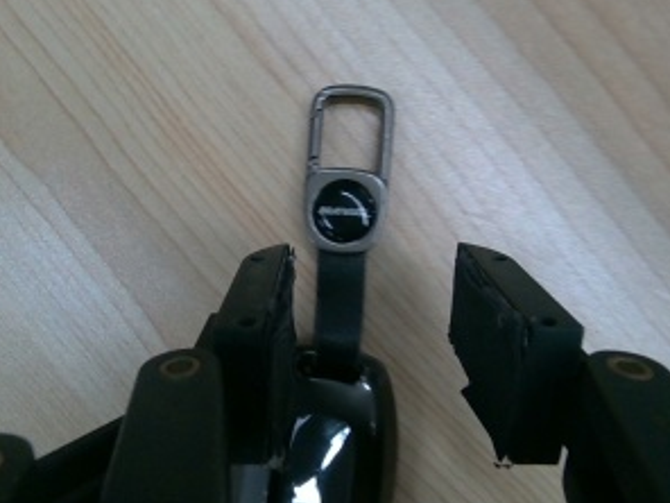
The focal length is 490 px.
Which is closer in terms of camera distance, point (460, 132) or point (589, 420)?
point (589, 420)

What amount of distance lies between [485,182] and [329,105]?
0.151 feet

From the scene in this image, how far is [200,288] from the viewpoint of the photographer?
0.132 metres

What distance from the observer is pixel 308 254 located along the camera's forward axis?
0.430ft

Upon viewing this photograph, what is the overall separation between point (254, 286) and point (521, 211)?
0.080 meters

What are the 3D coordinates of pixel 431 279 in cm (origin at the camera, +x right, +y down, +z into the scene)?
(2.5, 0.7, 13.1)

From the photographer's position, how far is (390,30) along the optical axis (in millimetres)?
130

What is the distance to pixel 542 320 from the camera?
0.073 m

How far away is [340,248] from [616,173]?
2.98 inches

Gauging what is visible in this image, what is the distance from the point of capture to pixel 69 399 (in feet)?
0.435

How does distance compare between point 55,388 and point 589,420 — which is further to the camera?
point 55,388

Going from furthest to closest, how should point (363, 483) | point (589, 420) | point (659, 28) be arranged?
point (659, 28) > point (363, 483) > point (589, 420)

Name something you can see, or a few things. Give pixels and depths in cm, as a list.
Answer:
- black key fob [333, 420]: 9.5 cm

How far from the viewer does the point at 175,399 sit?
6.2 cm

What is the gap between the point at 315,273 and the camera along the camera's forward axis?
131 mm

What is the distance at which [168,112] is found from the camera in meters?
0.131

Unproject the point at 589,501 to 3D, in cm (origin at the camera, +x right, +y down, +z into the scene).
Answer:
(3.4, 3.4, 6.6)

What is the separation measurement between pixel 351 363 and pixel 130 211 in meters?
0.074
